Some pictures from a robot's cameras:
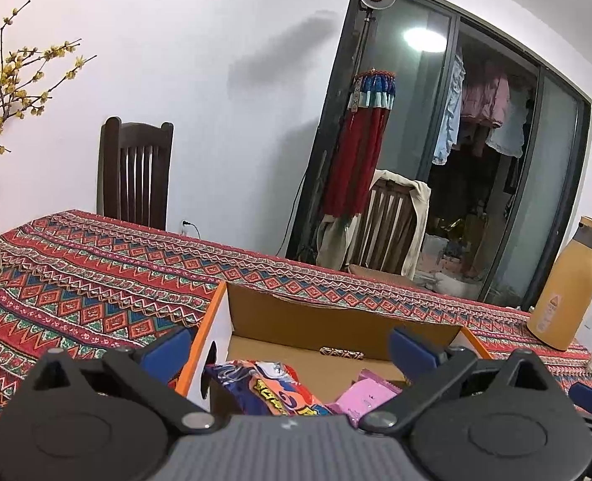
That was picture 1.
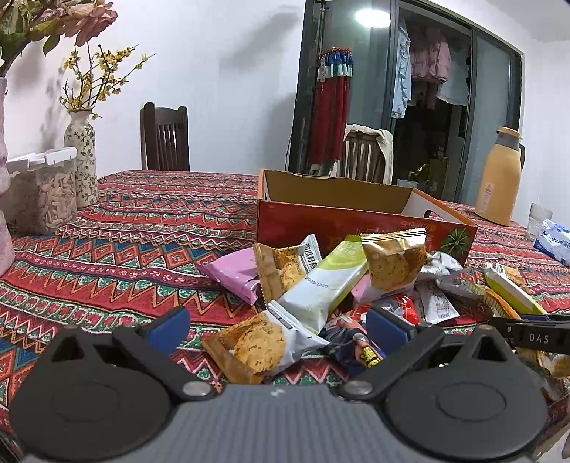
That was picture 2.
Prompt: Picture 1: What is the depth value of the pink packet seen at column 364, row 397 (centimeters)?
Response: The camera is 28 centimeters from the pink packet seen at column 364, row 397.

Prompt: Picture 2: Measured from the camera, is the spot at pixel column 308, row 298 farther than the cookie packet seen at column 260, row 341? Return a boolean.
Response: True

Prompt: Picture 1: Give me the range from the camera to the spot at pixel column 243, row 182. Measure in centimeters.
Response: 186 centimeters from the camera.

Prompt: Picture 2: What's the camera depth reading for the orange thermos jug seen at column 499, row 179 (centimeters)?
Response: Maybe 66 centimeters.

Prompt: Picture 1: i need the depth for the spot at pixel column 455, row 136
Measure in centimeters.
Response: 240 centimeters or so.

